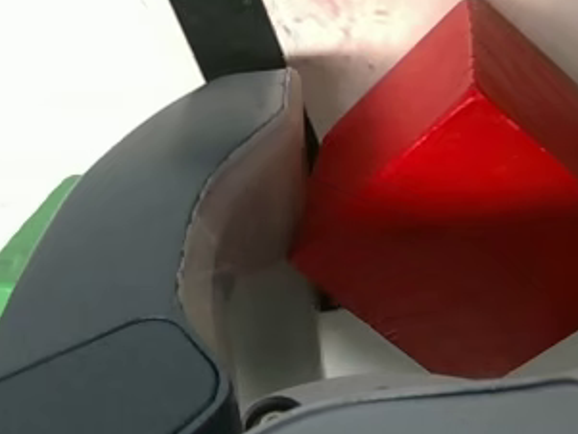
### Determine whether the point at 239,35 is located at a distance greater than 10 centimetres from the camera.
Yes

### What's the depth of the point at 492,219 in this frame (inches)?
4.4 inches

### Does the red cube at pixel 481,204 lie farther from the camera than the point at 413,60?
No

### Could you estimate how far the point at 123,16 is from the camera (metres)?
0.148 metres

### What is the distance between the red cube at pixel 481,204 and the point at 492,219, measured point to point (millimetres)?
3 millimetres

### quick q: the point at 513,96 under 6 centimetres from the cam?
No

